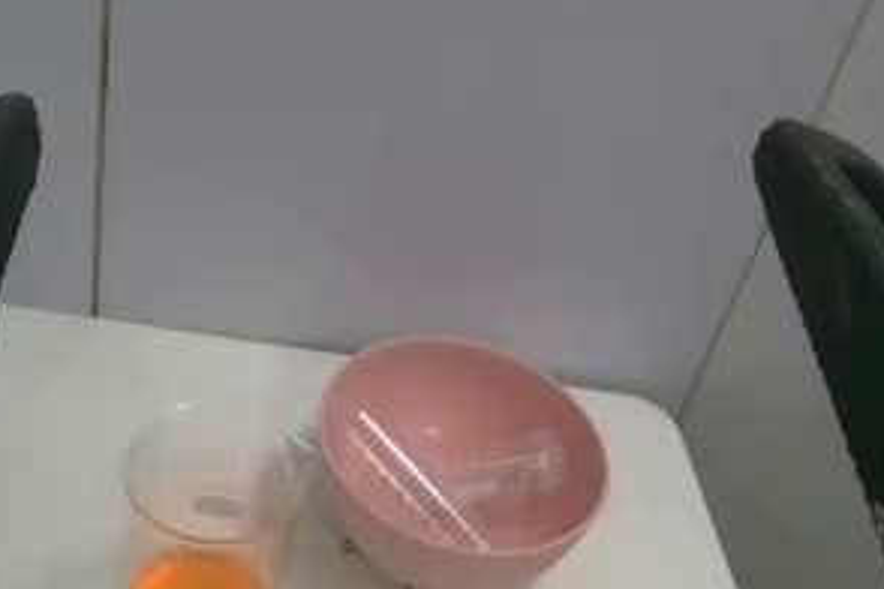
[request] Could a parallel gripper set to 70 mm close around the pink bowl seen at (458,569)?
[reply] no
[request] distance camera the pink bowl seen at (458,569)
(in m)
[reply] Its depth is about 0.445 m.
